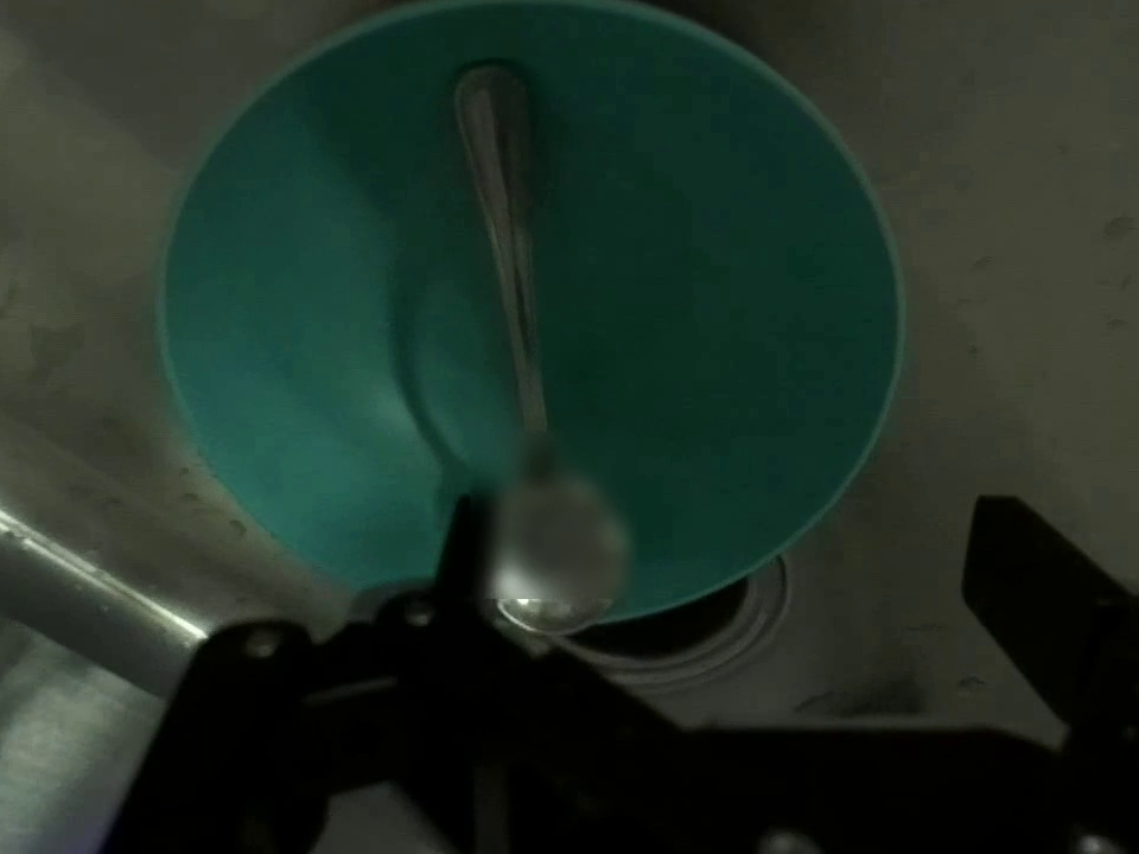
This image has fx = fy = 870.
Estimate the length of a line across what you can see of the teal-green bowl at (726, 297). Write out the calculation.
Real size ~ 16.4 cm
Edge pixels: (169, 255), (902, 347)
Size in pixels = sqrt((902 - 169)**2 + (347 - 255)**2) = 739 px
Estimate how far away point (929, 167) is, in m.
0.241
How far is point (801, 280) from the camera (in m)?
0.209
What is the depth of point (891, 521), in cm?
31.7
